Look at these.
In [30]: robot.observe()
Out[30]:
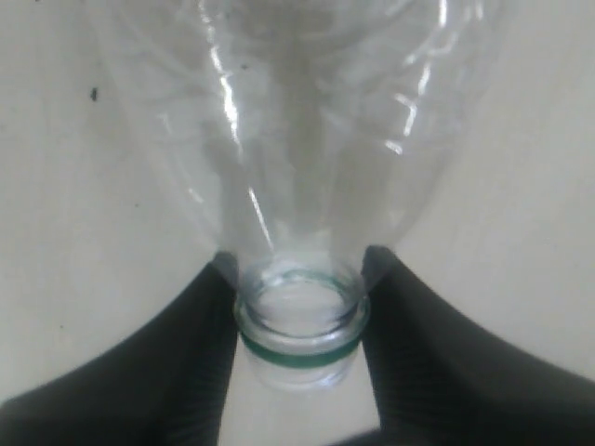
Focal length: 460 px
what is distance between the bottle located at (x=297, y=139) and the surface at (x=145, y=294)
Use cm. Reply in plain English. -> Straight-line distance, the bottle located at (x=297, y=139) to the surface at (x=145, y=294): 7.0 cm.
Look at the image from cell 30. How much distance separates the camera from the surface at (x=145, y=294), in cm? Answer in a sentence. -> The distance between the lens and the surface at (x=145, y=294) is 14.6 cm.
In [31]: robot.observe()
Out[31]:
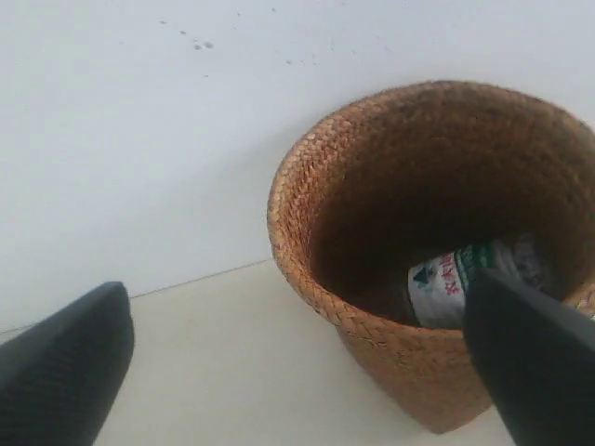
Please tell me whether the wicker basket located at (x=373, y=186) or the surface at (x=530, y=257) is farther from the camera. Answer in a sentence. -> Of the pair the wicker basket located at (x=373, y=186) and the surface at (x=530, y=257), the one farther out is the wicker basket located at (x=373, y=186).
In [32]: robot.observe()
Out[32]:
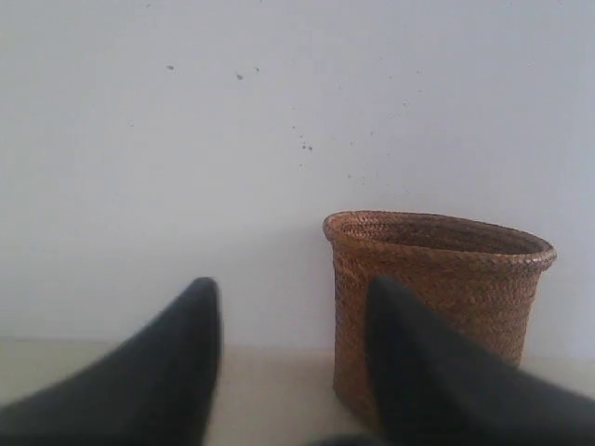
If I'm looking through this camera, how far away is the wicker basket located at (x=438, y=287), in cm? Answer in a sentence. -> The estimated depth of the wicker basket located at (x=438, y=287) from the camera is 45.0 cm.
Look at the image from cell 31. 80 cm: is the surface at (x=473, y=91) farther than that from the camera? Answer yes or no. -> no
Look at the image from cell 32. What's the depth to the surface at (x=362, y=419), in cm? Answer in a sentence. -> The camera sees the surface at (x=362, y=419) at a depth of 54.2 cm.
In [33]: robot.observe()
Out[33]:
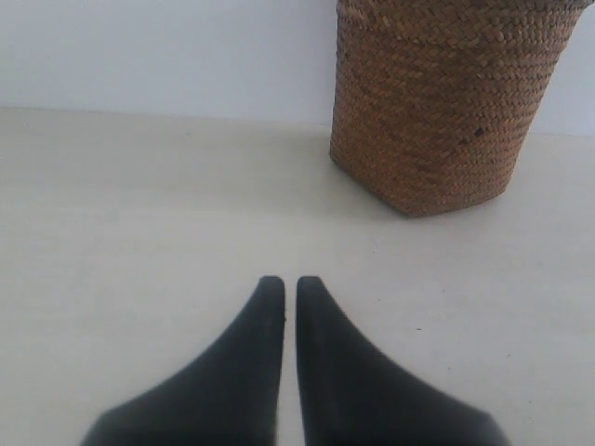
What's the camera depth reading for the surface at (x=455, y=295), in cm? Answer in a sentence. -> The camera is separated from the surface at (x=455, y=295) by 39.0 cm.
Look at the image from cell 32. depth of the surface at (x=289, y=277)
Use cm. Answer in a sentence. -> The camera sees the surface at (x=289, y=277) at a depth of 69.6 cm.
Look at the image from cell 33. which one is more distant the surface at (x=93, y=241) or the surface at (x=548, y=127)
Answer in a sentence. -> Depth comparison of the surface at (x=93, y=241) and the surface at (x=548, y=127): the farther is the surface at (x=548, y=127).
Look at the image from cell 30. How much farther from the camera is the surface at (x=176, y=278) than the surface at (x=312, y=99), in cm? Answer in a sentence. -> The distance from the camera to the surface at (x=176, y=278) exceeds that to the surface at (x=312, y=99) by 2.4 cm.
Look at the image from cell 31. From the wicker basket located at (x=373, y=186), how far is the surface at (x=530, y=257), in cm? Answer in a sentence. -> The actual distance between the wicker basket located at (x=373, y=186) and the surface at (x=530, y=257) is close to 16.9 cm.
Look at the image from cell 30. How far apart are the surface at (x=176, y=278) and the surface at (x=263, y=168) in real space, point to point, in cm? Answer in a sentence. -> The distance from the surface at (x=176, y=278) to the surface at (x=263, y=168) is 4.6 cm.
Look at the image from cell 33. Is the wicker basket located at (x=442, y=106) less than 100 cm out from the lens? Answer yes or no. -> yes
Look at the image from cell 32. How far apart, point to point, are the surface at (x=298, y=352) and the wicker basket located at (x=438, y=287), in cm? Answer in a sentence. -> The distance from the surface at (x=298, y=352) to the wicker basket located at (x=438, y=287) is 32.1 cm.
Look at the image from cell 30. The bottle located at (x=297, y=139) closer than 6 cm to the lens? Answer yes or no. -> no
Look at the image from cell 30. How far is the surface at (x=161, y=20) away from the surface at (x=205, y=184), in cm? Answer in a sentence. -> The actual distance between the surface at (x=161, y=20) and the surface at (x=205, y=184) is close to 4.5 cm.
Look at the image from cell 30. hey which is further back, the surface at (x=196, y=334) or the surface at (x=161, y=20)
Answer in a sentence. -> Seen from the camera, of the surface at (x=196, y=334) and the surface at (x=161, y=20) the further one is the surface at (x=161, y=20).
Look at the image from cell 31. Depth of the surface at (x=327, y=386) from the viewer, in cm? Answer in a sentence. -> As far as I can tell, the surface at (x=327, y=386) is 50.8 cm from the camera.
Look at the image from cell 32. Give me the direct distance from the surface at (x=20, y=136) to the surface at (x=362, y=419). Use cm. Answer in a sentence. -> The vector from the surface at (x=20, y=136) to the surface at (x=362, y=419) has a length of 57.3 cm.
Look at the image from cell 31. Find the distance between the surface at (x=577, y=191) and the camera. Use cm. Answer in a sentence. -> The surface at (x=577, y=191) is at a depth of 38.3 cm.
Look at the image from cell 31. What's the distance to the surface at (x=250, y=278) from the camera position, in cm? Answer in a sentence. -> The surface at (x=250, y=278) sits 61.9 cm from the camera.
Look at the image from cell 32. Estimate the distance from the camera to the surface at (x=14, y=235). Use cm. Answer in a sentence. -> Looking through the camera, the surface at (x=14, y=235) is about 64.9 cm away.
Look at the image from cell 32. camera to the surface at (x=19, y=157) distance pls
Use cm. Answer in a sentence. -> The camera is separated from the surface at (x=19, y=157) by 63.1 cm.
